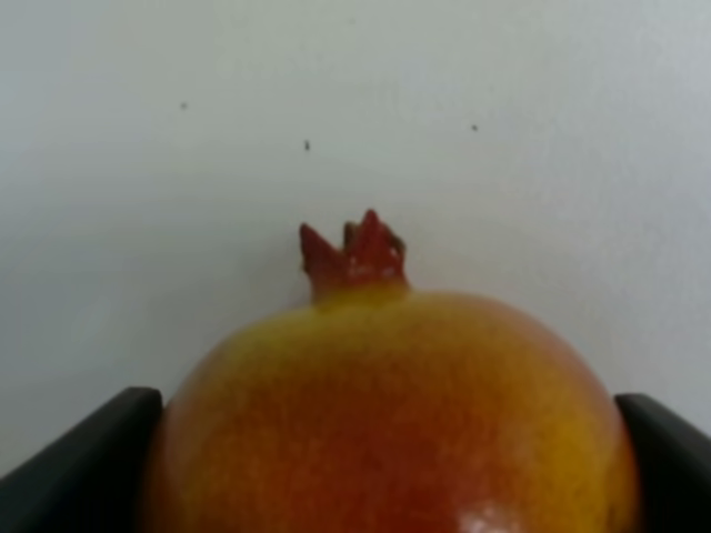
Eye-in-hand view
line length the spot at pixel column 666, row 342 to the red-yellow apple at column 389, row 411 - 3 in
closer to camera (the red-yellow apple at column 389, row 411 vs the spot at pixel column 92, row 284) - The red-yellow apple at column 389, row 411
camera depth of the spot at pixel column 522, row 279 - 5 in
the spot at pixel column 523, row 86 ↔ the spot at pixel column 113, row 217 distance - 3 in
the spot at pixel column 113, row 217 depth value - 5 in
